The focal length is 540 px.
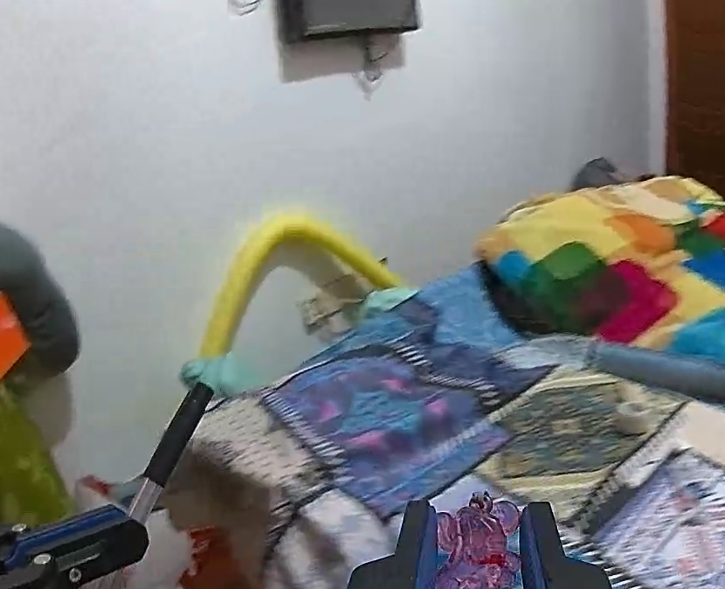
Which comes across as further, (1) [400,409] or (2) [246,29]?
(2) [246,29]

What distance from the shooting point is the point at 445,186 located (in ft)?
5.55

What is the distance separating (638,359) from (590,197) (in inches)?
15.89

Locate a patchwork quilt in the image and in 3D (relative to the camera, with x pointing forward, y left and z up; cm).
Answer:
(397, 421), at (54.6, -3.5, -13.0)

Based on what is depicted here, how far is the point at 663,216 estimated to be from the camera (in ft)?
3.06

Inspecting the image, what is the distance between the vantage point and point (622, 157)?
2.45 m

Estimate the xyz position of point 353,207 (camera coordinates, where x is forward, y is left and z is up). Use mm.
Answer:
(1482, 30, 239)

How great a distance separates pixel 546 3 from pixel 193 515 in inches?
80.24

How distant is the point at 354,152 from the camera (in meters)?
1.44

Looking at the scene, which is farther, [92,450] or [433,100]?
[433,100]

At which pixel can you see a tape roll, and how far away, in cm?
[630, 412], 52.8 cm

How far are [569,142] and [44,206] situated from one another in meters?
1.92

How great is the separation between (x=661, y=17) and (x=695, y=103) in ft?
1.67

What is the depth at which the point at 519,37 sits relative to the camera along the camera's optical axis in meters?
1.75

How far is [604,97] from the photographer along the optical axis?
221.0cm

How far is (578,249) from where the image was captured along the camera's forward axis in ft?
2.76

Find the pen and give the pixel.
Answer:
(166, 452)

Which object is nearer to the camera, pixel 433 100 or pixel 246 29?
pixel 246 29

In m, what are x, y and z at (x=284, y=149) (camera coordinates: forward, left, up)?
(1.307, 0.201, 0.360)

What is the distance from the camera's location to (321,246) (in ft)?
4.54
